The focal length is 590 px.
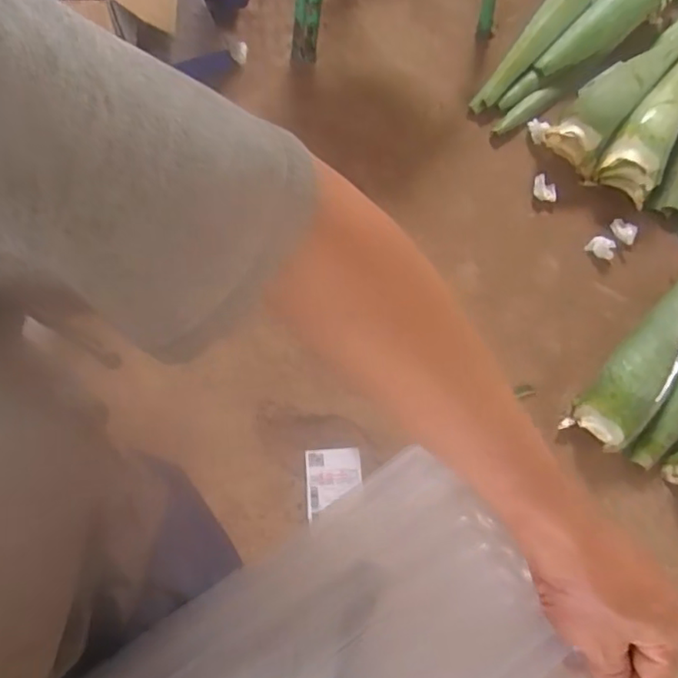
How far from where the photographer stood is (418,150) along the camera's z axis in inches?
41.26

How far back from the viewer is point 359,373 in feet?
0.976

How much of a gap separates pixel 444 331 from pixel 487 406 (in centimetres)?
4.3

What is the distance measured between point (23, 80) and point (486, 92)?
103.6 cm

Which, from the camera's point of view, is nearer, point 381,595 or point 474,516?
point 381,595

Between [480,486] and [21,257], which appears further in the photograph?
[480,486]

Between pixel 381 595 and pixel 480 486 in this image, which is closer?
pixel 480 486

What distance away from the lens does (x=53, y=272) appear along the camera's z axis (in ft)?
0.658

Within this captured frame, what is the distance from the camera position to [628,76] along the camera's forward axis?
3.282 ft

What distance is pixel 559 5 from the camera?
3.461 feet

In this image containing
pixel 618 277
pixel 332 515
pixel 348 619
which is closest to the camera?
pixel 348 619

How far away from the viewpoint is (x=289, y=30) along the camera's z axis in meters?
1.126

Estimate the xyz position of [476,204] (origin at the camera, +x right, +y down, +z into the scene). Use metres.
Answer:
(0.237, -0.230, 1.008)

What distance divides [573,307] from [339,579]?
71.7cm

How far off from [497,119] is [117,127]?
0.989 metres

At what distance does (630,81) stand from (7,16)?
1076 millimetres

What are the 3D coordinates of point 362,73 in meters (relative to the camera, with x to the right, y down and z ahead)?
(0.046, -0.502, 1.118)

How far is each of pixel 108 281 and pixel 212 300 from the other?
0.152ft

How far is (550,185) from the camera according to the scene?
979 mm

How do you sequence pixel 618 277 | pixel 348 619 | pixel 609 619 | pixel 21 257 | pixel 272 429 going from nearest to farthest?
pixel 21 257
pixel 609 619
pixel 348 619
pixel 272 429
pixel 618 277

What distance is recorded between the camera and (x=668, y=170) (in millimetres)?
1006

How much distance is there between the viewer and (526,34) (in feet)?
3.499

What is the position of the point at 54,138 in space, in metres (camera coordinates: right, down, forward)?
(-0.083, -0.058, 0.178)
